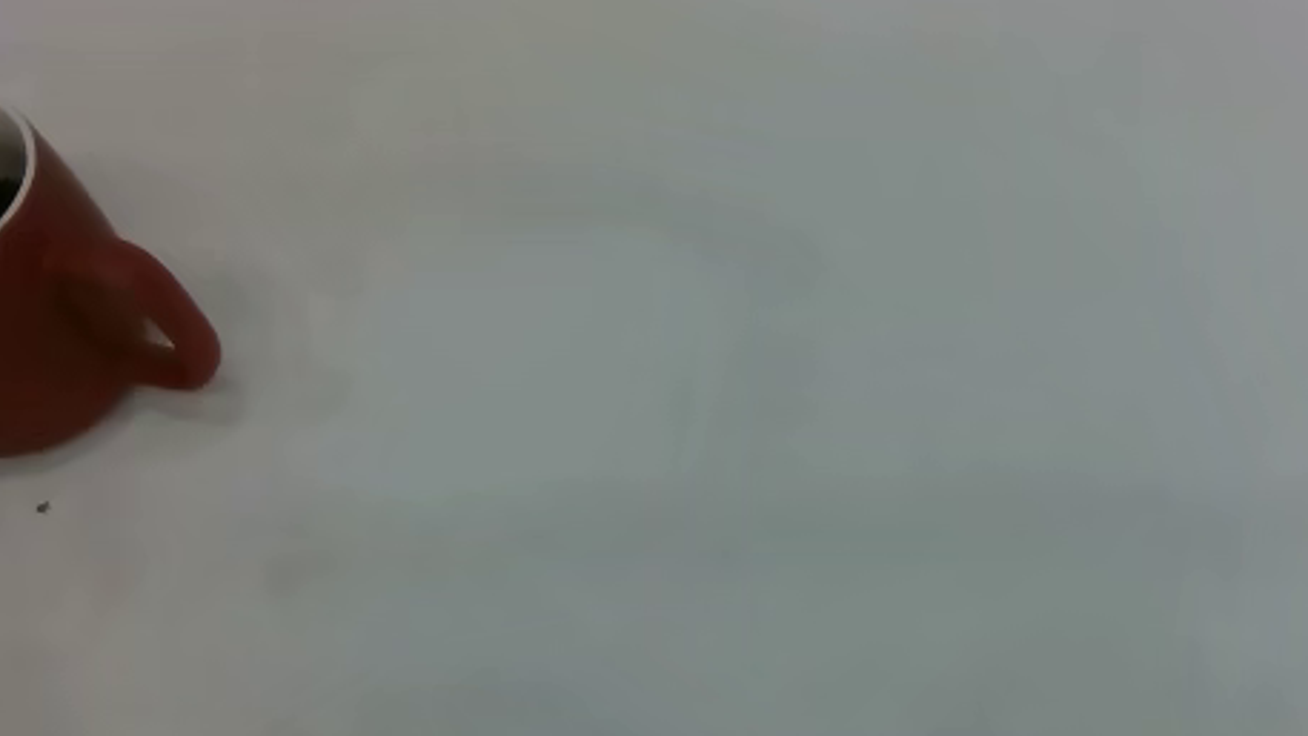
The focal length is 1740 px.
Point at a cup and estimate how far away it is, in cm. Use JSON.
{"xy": [10, 307], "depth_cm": 52.3}
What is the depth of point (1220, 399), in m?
0.578
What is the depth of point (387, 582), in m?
0.551
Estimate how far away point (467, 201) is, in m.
0.628
